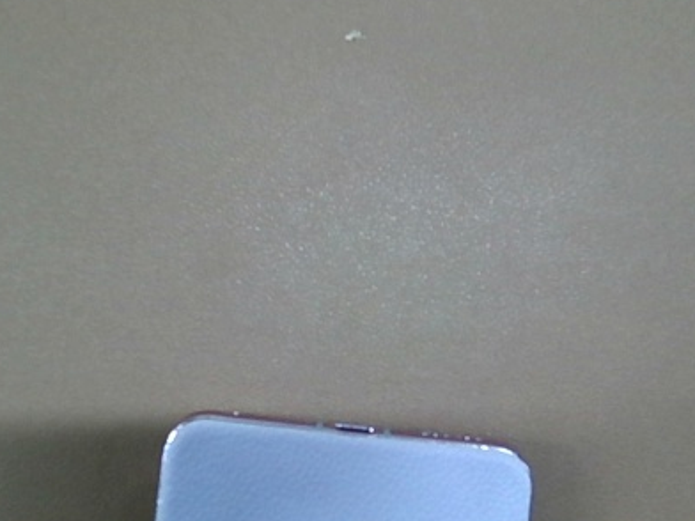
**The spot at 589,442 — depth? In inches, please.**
5.9

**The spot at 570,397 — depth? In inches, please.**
5.9

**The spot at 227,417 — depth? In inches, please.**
5.4

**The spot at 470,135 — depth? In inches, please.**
6.2

